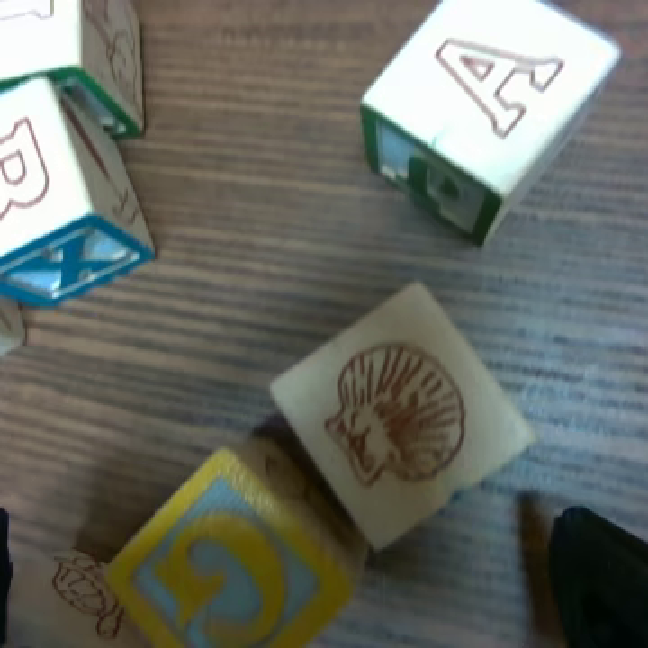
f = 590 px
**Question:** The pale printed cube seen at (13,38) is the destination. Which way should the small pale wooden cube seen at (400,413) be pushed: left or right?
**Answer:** left

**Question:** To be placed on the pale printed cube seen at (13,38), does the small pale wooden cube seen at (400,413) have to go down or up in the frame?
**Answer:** up

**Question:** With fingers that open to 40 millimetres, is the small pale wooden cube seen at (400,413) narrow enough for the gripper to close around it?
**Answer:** yes

